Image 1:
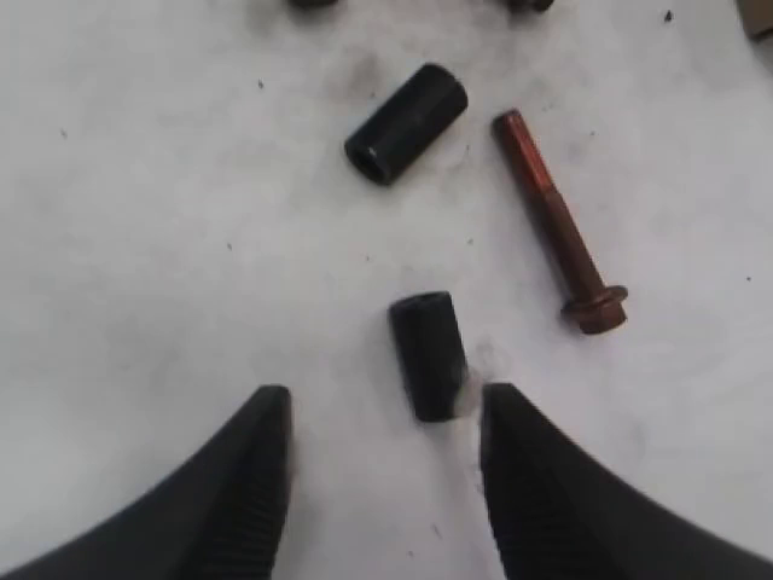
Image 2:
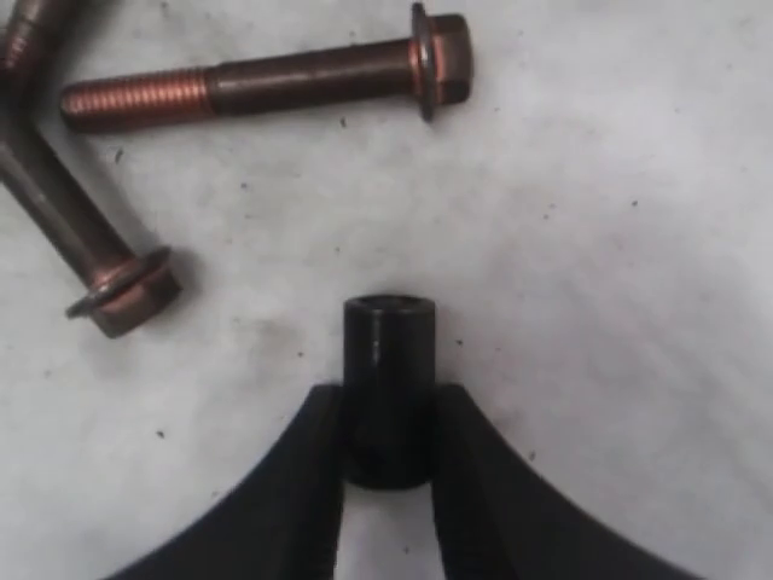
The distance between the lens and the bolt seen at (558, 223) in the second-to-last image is 7 in.
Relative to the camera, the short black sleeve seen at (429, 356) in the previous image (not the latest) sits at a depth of 7 in.
